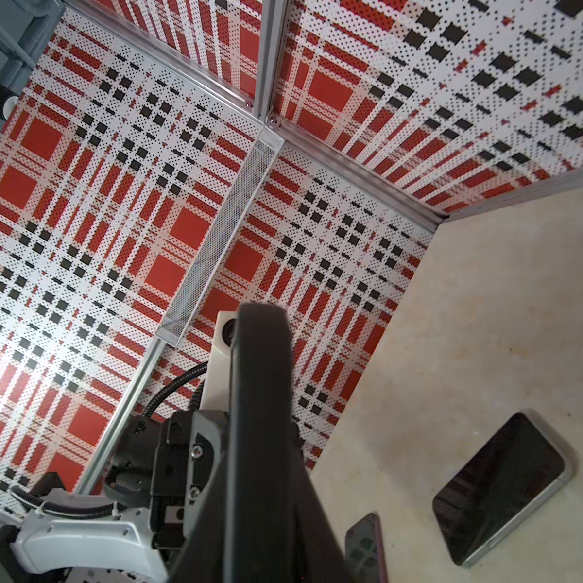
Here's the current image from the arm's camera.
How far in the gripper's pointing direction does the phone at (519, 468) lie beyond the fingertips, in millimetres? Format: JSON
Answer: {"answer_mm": 136}
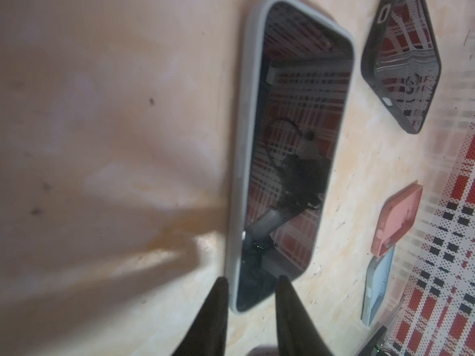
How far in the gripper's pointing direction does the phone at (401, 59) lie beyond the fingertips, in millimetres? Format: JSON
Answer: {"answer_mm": 120}
